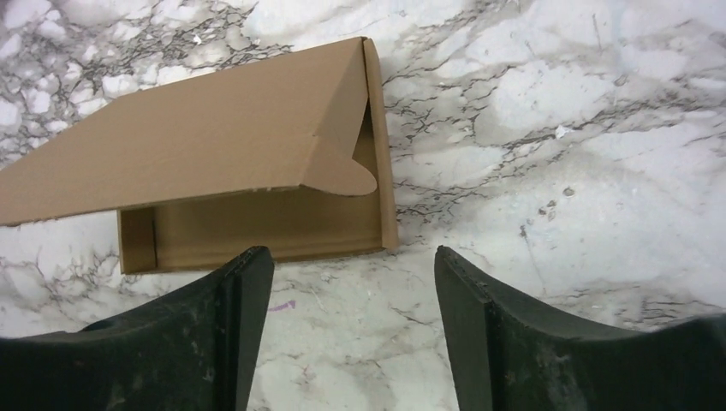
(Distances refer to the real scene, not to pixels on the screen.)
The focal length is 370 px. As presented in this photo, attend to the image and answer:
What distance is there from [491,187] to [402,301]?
0.306 ft

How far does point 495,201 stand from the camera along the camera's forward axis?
0.234 meters

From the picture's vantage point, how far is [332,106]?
15.5 centimetres

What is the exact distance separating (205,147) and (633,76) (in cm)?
23.9

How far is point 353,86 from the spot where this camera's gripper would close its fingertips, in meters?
0.093

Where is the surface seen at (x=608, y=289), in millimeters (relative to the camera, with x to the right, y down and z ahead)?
(142, 48, 215)

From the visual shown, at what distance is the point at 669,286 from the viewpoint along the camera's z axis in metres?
0.207

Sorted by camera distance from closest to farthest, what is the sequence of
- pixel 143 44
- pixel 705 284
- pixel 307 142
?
pixel 307 142 < pixel 705 284 < pixel 143 44

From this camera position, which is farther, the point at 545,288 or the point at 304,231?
the point at 304,231

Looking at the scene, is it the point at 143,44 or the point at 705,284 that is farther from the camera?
the point at 143,44

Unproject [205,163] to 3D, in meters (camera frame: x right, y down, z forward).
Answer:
(-0.057, -0.016, 0.133)

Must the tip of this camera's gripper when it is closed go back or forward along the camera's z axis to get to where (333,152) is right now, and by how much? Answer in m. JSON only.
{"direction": "back", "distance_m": 0.021}

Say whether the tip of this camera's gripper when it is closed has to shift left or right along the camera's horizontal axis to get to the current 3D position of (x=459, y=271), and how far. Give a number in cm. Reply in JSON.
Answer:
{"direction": "right", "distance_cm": 3.4}

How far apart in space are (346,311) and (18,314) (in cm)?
31.1

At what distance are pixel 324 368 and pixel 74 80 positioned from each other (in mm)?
333

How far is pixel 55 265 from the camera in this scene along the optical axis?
0.324 metres

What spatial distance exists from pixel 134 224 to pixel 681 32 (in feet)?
1.253

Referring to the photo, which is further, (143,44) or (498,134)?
(143,44)

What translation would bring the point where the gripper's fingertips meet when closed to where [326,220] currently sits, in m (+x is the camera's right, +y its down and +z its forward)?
(-0.022, -0.010, 0.111)

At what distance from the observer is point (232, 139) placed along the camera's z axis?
0.144m

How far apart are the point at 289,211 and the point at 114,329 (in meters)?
0.199

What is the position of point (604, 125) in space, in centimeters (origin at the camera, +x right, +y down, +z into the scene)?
(14.3, -4.9, 22.0)

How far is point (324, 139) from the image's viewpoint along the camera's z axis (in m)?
0.132

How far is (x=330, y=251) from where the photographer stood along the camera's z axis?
0.849 feet

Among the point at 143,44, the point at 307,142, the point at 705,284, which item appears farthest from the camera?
the point at 143,44

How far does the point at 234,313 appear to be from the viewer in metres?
0.106

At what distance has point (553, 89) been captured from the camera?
0.749ft
